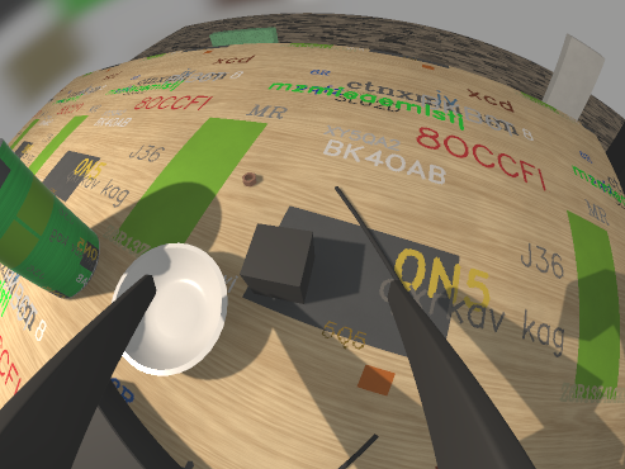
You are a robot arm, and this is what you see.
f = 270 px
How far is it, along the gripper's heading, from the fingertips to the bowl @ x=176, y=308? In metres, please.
0.026 metres
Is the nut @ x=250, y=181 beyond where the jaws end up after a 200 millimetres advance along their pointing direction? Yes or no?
no
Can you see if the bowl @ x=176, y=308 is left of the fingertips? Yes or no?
yes
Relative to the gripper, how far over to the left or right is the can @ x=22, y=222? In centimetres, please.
left 15.0 centimetres
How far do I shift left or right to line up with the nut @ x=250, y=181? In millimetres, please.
left 21 millimetres
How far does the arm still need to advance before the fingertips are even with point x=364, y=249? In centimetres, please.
5.2 centimetres
